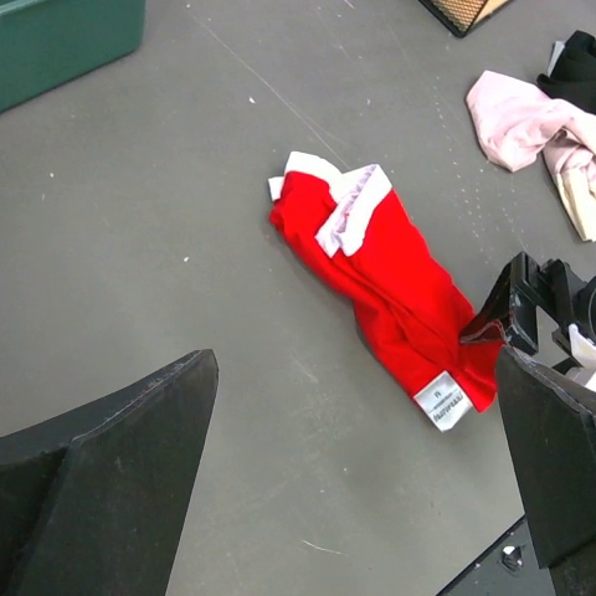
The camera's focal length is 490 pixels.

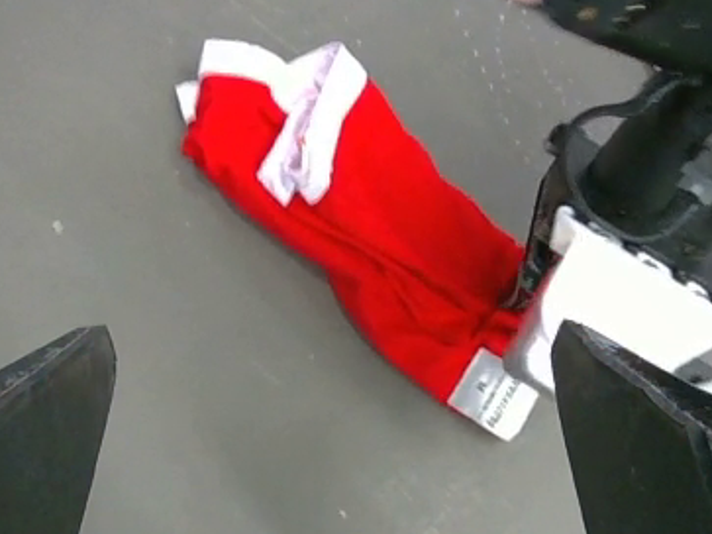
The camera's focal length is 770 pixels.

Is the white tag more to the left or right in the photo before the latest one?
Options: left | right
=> right
